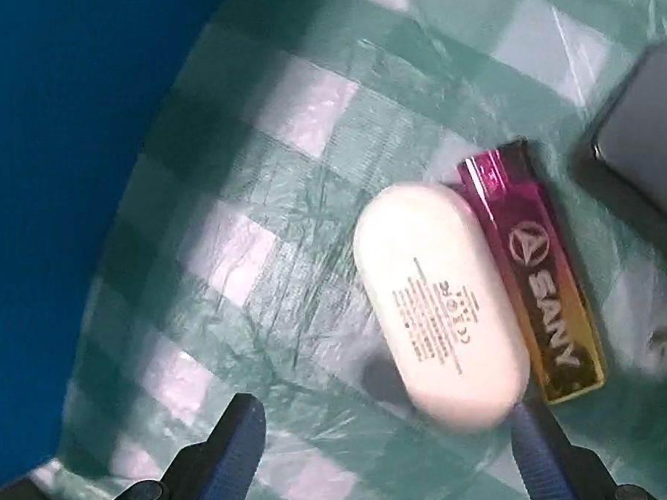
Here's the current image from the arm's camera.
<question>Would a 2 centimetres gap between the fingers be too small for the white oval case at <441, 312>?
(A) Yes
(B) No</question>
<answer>A</answer>
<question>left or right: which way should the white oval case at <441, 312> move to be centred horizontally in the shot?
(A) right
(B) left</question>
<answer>B</answer>
